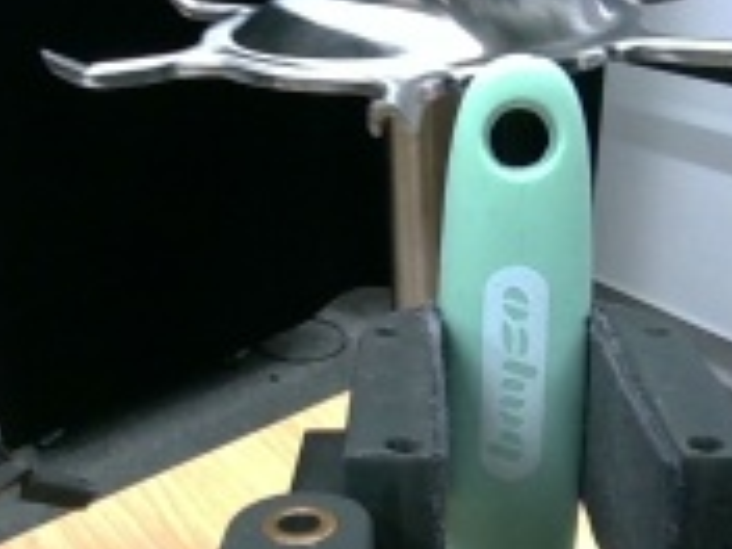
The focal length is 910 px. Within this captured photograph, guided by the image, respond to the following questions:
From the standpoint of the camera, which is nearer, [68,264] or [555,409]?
[555,409]

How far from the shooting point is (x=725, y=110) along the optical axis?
158.3 centimetres

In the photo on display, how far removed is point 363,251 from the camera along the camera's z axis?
203.9cm

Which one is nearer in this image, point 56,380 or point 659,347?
point 659,347

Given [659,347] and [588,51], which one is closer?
[659,347]

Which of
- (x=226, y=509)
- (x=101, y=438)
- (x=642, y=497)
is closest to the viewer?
(x=642, y=497)

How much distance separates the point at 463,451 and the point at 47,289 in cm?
160.8

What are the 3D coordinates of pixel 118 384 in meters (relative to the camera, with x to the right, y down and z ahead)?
(-0.472, 0.214, 1.770)

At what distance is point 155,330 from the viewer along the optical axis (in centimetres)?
178.1

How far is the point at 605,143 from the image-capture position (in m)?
1.82

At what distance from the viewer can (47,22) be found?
1.46m

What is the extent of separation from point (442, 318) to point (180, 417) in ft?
5.87

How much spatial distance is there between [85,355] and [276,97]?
0.60m

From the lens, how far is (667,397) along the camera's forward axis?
8.1 cm

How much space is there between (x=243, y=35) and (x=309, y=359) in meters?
1.84

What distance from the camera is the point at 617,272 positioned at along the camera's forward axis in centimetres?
189.1

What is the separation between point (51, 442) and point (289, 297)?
1.807 feet

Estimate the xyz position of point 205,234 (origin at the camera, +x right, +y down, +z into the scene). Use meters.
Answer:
(-0.304, -0.074, 1.778)

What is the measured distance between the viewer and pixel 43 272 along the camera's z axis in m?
1.60

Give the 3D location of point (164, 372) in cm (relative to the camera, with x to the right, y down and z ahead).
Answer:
(-39.7, 19.7, 182.8)

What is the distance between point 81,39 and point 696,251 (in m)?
1.16

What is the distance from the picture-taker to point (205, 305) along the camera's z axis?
6.016 ft

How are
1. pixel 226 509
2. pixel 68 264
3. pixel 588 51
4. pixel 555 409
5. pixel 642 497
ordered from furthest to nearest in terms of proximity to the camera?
pixel 68 264 → pixel 226 509 → pixel 588 51 → pixel 555 409 → pixel 642 497
